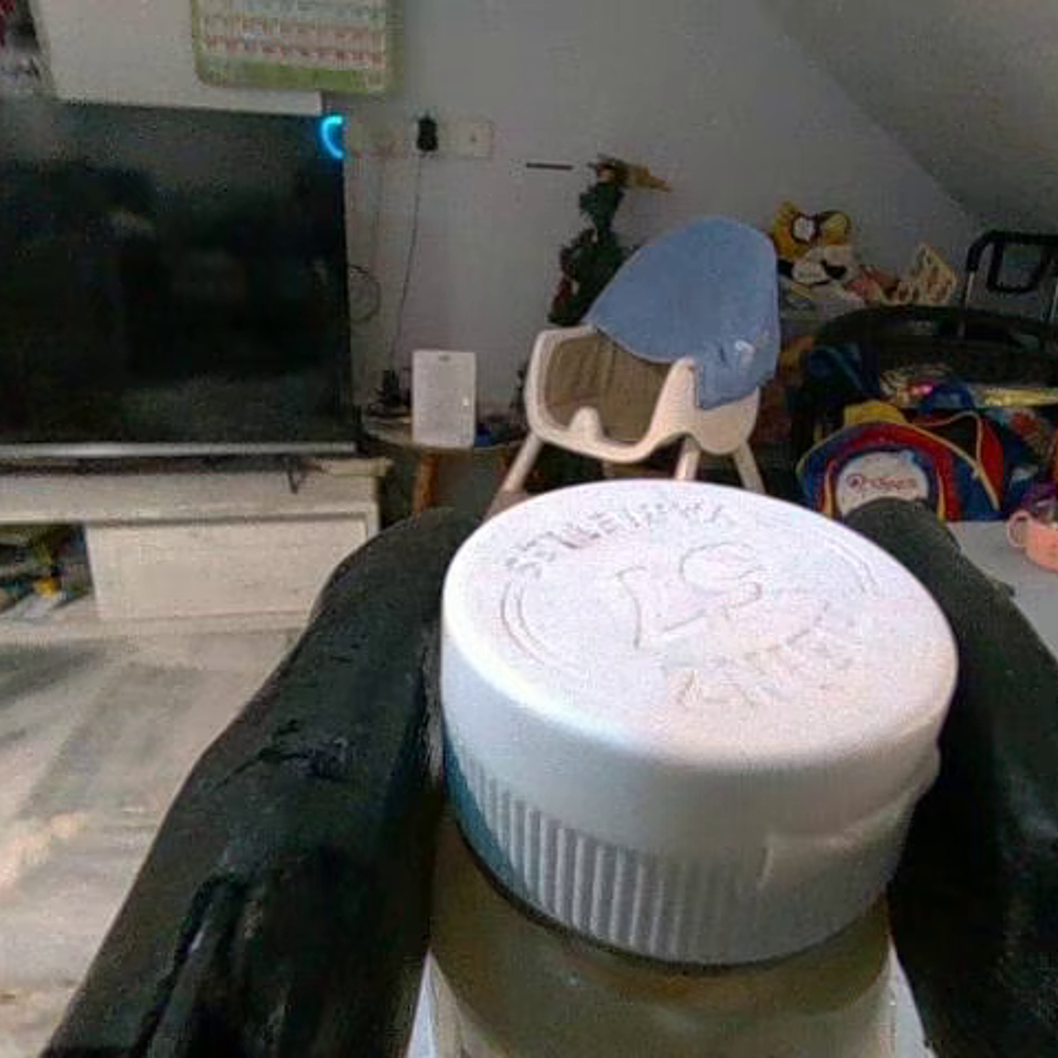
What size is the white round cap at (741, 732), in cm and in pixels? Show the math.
Real span ~ 3.4 cm
Edges: (441, 671), (933, 772)
Span in pixels = sqrt((933 - 441)**2 + (772 - 671)**2) = 502 px
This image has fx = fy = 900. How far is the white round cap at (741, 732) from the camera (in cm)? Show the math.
Distance from the camera = focal length * real span / span in pixels = 900 * 3.4 / 502 = 6.1 cm
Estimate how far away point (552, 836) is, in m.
0.058
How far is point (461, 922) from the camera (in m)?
0.067
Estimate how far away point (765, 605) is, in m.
0.065
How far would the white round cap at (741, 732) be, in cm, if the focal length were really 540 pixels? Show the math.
Distance from the camera = focal length * real span / span in pixels = 540 * 3.4 / 502 = 3.7 cm
